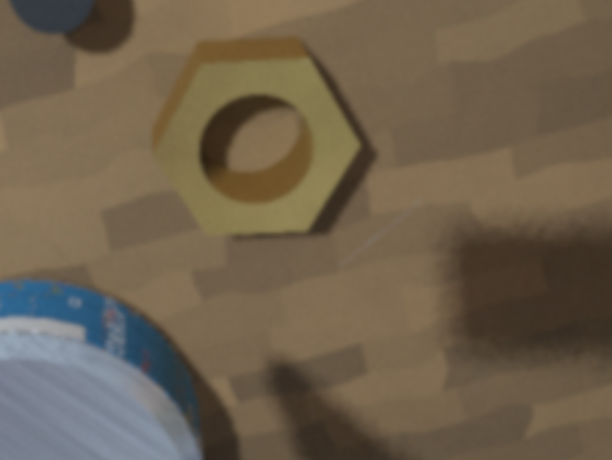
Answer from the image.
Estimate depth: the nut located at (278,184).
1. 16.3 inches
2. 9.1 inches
2
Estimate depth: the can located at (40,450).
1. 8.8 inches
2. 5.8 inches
1
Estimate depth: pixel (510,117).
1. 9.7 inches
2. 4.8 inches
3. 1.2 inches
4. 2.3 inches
1
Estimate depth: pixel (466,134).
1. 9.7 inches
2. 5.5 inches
1
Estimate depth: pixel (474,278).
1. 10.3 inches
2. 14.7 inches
1
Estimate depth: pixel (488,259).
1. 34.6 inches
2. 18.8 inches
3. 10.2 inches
3
